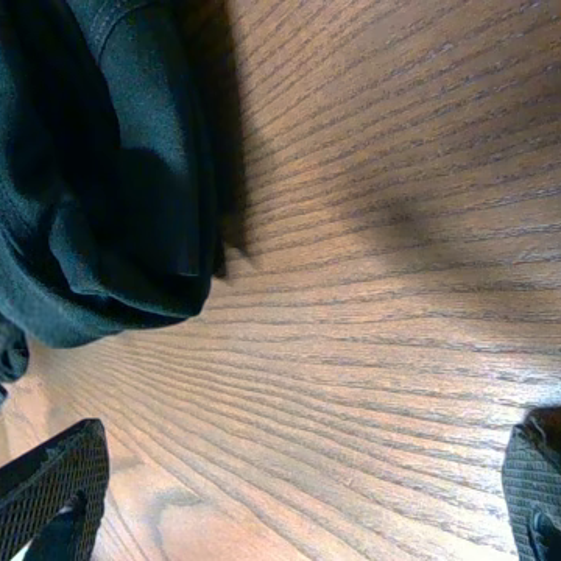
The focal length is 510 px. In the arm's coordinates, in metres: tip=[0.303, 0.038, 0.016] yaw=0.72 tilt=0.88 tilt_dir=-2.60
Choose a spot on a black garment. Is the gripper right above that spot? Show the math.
Black garment: at (33, 172)
Where the gripper would land: (416, 406)
Gap right in the image ~ -0.098 m
Gap up in the image ~ 0.047 m
Image right, in the arm's axes = (cos(yaw), sin(yaw)) = (cos(0.72), sin(0.72)) = (0.752, 0.659)
Image up, in the arm's axes = (-sin(yaw), cos(yaw)) = (-0.659, 0.752)
Move = gap right * image right + gap up * image up = -0.098 * (0.752, 0.659) + 0.047 * (-0.659, 0.752) = (-0.105, -0.029) m
Goal = tip + move = (0.303, 0.038) + (-0.105, -0.029) = (0.198, 0.009) m
Length of the move = sqrt((-0.105)**2 + (-0.029)**2) = 0.109 m
Lined up (within 0.02 m)? 0.109 >= 0.02, so no
